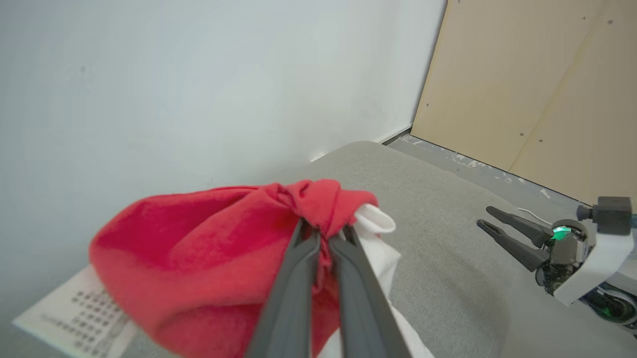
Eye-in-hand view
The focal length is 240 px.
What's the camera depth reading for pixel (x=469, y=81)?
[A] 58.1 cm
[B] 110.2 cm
B
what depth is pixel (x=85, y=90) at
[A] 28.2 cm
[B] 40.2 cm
B
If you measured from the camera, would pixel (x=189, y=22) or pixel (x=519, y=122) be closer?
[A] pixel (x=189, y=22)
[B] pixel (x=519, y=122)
A
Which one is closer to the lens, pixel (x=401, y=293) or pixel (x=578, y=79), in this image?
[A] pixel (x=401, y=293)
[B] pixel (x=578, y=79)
A
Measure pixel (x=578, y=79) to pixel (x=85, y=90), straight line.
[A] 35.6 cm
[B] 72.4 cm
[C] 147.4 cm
C
